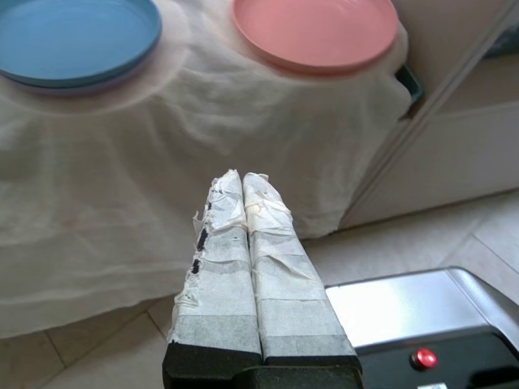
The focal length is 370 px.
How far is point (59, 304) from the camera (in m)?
0.457
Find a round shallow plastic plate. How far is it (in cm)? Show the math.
Position in the image: (314, 35)
Edges: (245, 37), (395, 37)
Size in the image = 395 - 245 = 150 px
True size ≈ 17.3 cm
Distance = focal length · true size / size in the image = 370 · 17.3 / 150 = 42.7 cm
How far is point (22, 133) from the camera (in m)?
0.365
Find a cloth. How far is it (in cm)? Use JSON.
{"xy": [25, 197], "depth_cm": 38.6}
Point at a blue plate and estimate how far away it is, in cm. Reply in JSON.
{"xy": [53, 43], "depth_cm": 39.8}
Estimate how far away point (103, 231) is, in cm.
42.7
